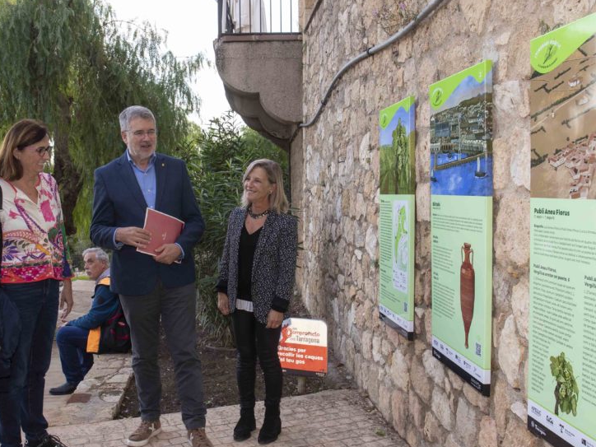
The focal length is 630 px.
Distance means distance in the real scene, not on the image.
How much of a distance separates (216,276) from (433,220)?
11.7 feet

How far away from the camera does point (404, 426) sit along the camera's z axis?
12.2 ft

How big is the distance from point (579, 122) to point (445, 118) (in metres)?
1.07

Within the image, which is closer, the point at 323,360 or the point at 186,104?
the point at 323,360

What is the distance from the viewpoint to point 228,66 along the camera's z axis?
7992 millimetres

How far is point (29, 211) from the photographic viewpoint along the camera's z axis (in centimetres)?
314

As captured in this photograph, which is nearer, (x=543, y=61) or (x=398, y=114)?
(x=543, y=61)

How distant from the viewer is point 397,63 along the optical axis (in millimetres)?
3797

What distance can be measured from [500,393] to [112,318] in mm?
3612

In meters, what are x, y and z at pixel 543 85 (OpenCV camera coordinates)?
(0.81, -0.45, 2.14)

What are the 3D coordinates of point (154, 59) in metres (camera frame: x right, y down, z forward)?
(-2.75, -3.12, 11.93)

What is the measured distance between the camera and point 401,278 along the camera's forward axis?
3.62m

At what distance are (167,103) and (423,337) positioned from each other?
31.0ft

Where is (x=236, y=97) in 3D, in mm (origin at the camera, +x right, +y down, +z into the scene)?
(-818, -1663, 8331)

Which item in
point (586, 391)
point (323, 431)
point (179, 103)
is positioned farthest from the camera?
point (179, 103)

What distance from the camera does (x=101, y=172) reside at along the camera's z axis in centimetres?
366

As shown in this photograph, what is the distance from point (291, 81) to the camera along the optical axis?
7913 millimetres

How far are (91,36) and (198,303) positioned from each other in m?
6.71

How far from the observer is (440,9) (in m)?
3.10

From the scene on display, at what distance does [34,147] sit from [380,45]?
2140 mm

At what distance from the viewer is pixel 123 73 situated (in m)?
11.5

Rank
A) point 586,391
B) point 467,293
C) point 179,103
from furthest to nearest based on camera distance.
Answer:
point 179,103
point 467,293
point 586,391
